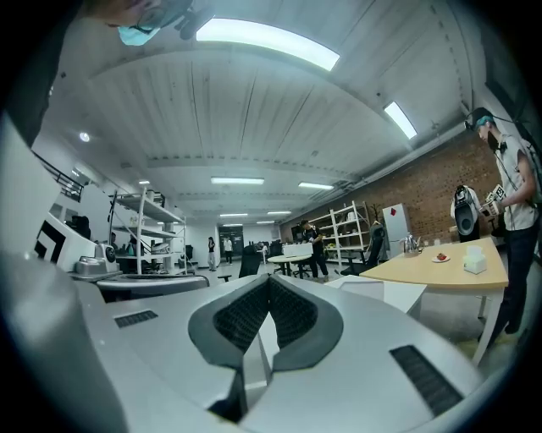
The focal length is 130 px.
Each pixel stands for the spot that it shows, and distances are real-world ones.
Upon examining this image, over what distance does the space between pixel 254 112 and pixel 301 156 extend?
4.852 ft

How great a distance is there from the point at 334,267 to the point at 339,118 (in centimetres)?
403.5

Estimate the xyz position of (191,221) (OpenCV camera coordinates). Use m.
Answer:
(-4.102, 0.461, 6.033)

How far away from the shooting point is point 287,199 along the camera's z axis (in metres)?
4.89

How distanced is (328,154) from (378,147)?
1.34 metres

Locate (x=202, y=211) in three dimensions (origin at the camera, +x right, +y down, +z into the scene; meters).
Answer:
(-3.135, -0.062, 5.506)

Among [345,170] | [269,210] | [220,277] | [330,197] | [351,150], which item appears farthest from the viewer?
[269,210]

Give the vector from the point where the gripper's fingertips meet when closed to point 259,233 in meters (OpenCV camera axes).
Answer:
(-0.563, 1.021, 6.433)

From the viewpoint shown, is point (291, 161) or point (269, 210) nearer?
point (291, 161)

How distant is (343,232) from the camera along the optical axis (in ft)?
13.49

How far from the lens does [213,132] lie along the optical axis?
177.3cm

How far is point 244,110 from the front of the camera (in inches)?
58.49

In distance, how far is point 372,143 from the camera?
7.241 feet

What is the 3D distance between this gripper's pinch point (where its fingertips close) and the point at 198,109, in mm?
2135

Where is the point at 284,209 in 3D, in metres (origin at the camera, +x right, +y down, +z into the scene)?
(0.664, -0.191, 6.194)

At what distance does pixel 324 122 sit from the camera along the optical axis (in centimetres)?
177.6

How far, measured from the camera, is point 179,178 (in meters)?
2.86

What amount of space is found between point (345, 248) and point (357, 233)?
0.75 meters

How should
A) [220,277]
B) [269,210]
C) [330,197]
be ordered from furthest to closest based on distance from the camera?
1. [269,210]
2. [330,197]
3. [220,277]

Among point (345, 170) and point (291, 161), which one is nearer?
point (291, 161)

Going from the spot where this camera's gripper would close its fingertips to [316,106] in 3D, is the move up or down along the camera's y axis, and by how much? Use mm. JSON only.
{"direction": "up", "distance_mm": 1620}

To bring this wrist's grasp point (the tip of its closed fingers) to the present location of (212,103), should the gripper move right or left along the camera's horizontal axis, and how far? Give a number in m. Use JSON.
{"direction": "left", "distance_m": 0.750}

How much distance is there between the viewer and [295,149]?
244.2 cm

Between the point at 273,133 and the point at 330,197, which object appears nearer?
the point at 273,133

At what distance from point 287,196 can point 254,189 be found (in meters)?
1.42

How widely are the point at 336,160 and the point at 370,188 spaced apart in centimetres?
165.2

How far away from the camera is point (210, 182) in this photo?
3.32 metres
